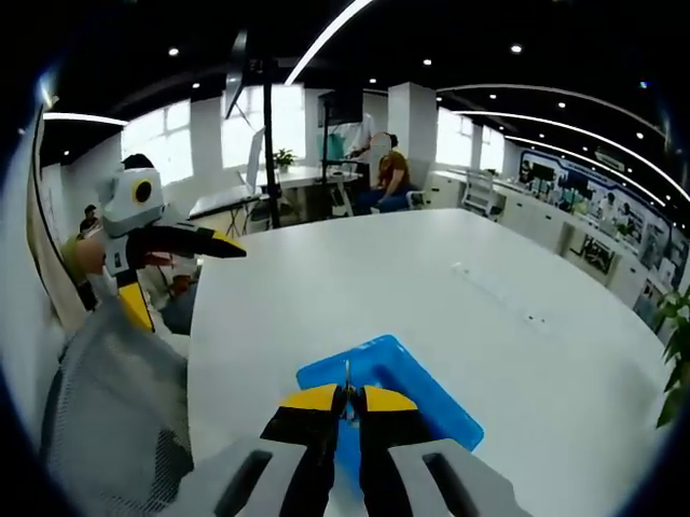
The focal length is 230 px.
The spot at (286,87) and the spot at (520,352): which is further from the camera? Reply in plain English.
The spot at (286,87) sits farther back.
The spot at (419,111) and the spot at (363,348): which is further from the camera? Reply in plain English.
The spot at (419,111) sits farther back.
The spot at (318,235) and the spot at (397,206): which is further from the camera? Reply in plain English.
The spot at (397,206) sits farther back.
